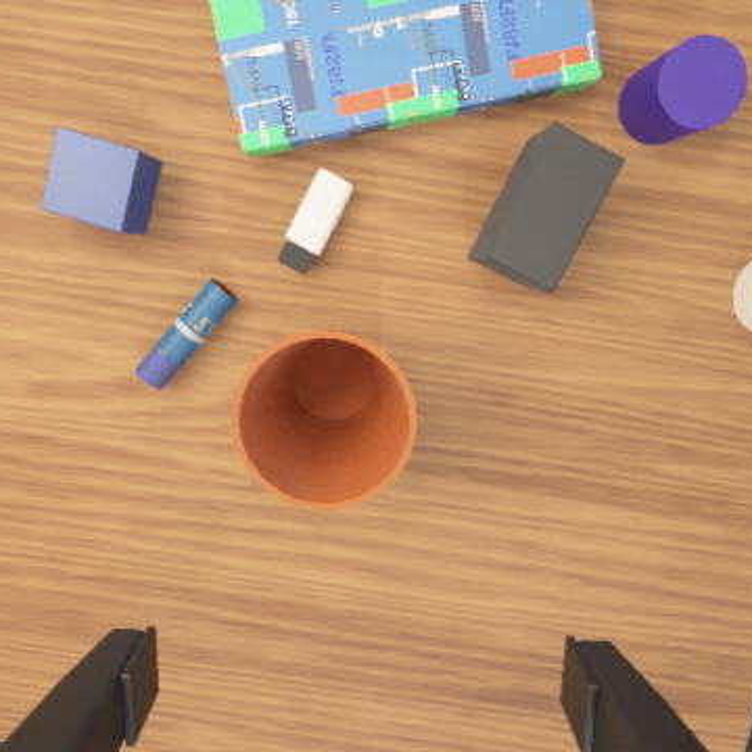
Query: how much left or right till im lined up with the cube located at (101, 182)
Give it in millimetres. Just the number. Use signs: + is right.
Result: -125
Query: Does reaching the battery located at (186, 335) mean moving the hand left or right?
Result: left
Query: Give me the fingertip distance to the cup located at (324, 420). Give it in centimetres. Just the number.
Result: 23.6
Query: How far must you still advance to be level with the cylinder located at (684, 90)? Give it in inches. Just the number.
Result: 7.9
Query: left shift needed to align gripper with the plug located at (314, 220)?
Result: yep
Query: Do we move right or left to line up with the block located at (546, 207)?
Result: right
